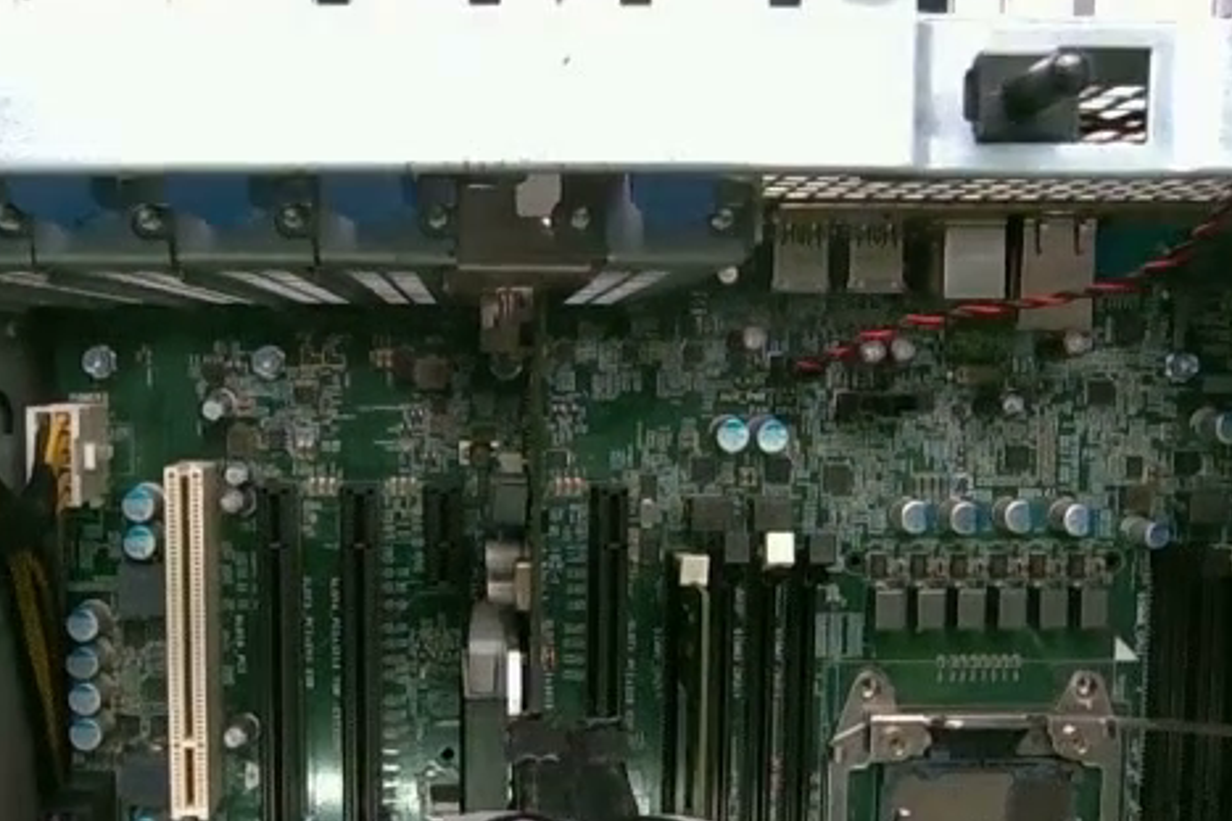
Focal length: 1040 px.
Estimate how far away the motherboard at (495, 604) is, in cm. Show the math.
Real span ≈ 28.5 cm
Opposite edges: (69, 600), (1198, 613)
Apparent span = √((1198 - 69)² + (613 - 600)²) = 1129 px
Depth = focal length · real span / apparent span = 1040 · 28.5 / 1129 = 26.3 cm
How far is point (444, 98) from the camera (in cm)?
10.6
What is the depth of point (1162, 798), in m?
0.26
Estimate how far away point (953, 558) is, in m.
0.26
